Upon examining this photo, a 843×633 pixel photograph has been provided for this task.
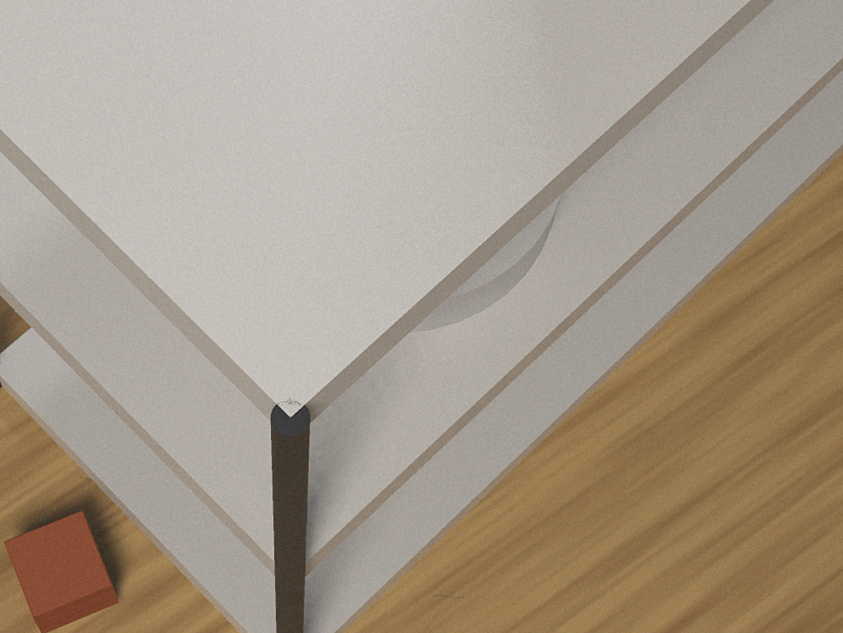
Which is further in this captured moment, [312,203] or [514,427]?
[514,427]

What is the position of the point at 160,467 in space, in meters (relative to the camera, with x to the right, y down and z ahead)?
(-0.097, 0.056, 0.729)

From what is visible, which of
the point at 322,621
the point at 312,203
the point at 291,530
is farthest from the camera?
the point at 322,621

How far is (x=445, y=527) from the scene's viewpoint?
73.2cm

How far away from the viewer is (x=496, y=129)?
0.46 m

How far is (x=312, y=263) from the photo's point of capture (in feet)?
1.46

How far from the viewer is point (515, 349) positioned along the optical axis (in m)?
0.60

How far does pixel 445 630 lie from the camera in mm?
731

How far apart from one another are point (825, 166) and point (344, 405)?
30.3 cm

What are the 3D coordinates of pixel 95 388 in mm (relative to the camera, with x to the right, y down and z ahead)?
(-100, 22, 597)

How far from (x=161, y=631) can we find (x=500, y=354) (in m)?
0.20

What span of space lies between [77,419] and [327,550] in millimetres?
185

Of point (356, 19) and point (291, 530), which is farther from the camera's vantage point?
point (291, 530)

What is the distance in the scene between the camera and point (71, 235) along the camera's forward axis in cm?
60.1

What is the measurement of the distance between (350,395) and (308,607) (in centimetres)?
15.1

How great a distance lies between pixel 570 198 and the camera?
24.28 inches

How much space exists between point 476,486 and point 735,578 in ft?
0.35

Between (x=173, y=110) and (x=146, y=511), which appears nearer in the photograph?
(x=173, y=110)

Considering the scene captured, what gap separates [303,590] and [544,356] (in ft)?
0.69

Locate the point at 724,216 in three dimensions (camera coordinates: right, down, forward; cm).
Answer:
(12.1, -4.0, 78.1)

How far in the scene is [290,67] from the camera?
461mm

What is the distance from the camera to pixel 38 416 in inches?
28.98

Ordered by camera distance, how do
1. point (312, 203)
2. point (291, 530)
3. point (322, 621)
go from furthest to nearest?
1. point (322, 621)
2. point (291, 530)
3. point (312, 203)
